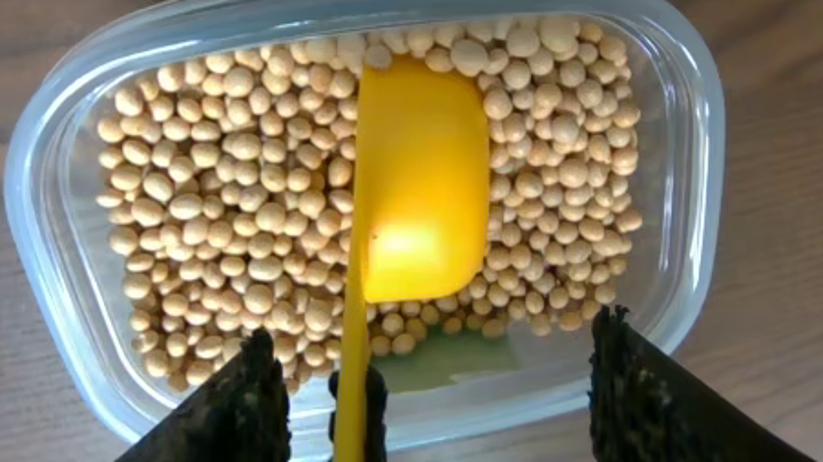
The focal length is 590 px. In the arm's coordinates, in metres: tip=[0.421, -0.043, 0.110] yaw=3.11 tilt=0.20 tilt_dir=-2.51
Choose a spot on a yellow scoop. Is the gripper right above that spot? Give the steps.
Yellow scoop: at (422, 137)
Going straight down, the gripper lands at: (389, 260)
Error right in the picture ≈ 0.008 m
Error up in the picture ≈ 0.027 m
Picture right, in the arm's axes = (cos(yaw), sin(yaw)) = (cos(3.11), sin(3.11)) = (-1.000, 0.032)
Picture up, in the arm's axes = (-sin(yaw), cos(yaw)) = (-0.032, -1.000)
Move = error right · picture right + error up · picture up = 0.008 · (-1.000, 0.032) + 0.027 · (-0.032, -1.000) = (-0.009, -0.027) m
Goal = tip + move = (0.421, -0.043) + (-0.009, -0.027) = (0.412, -0.070) m
Distance to move = √((-0.009)² + (-0.027)²) = 0.028 m
Lined up (within 0.02 m)? 0.028 ≥ 0.02, so no
